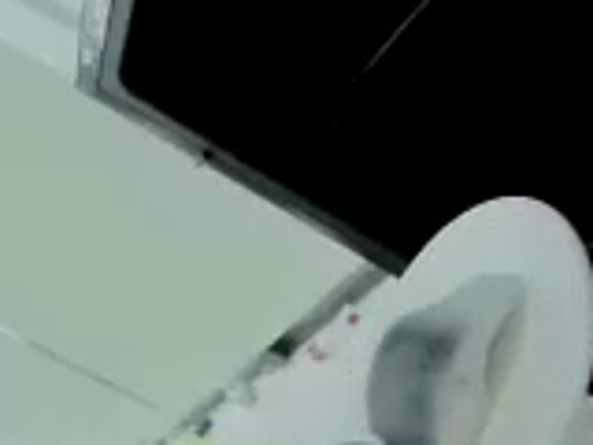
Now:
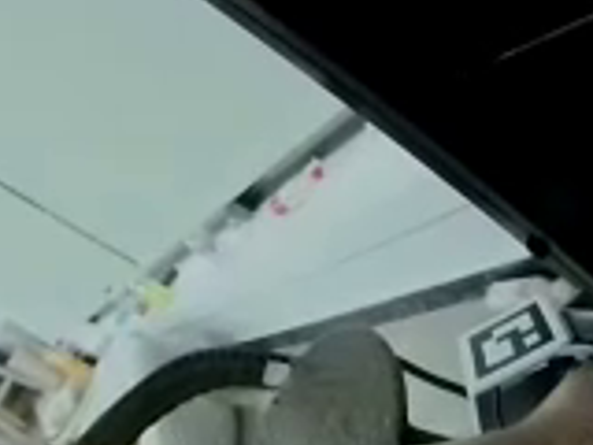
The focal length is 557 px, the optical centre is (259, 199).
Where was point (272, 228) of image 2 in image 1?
[309, 373]
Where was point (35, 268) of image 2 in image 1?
[60, 425]
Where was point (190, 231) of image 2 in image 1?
[227, 380]
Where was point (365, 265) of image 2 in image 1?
hidden
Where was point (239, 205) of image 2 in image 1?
[273, 353]
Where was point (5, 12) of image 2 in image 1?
[42, 187]
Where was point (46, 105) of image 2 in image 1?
[80, 271]
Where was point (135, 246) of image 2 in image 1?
[165, 397]
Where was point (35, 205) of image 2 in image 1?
[63, 364]
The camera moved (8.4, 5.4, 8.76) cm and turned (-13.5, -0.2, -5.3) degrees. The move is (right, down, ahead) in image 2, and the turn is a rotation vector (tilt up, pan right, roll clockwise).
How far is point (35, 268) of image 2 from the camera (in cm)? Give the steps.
In image 1: (60, 425)
Lens distortion: too large to triangulate
Estimated depth: about 297.9 cm
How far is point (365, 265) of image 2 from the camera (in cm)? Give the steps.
In image 1: hidden, so can't triangulate
Estimated depth: about 125.0 cm
